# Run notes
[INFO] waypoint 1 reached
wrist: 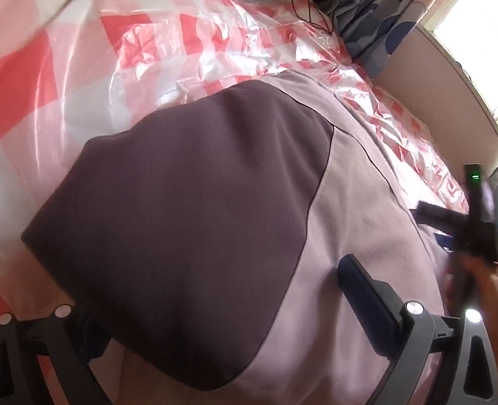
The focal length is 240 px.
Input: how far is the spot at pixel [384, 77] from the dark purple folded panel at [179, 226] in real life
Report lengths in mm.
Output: 1128
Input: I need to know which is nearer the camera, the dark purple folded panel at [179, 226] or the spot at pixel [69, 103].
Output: dark purple folded panel at [179, 226]
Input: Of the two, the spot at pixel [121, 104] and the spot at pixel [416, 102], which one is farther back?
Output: spot at pixel [416, 102]
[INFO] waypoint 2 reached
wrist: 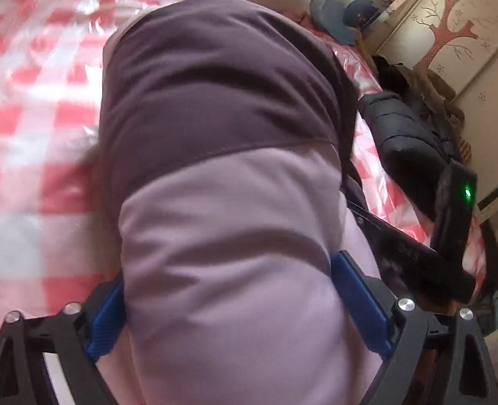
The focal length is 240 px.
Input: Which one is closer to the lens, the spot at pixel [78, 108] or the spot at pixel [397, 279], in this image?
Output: spot at pixel [397, 279]
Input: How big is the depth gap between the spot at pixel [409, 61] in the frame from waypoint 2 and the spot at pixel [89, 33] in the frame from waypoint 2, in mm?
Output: 819
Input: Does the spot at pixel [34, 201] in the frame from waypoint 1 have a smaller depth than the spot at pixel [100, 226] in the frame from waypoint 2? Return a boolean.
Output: true
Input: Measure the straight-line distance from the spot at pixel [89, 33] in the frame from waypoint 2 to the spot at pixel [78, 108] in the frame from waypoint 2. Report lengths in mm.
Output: 249
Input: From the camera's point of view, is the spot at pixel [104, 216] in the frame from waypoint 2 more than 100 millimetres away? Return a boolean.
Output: true
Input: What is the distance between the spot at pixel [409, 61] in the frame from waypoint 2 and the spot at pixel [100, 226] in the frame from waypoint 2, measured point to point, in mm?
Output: 1769
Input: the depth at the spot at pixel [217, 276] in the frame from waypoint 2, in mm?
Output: 80
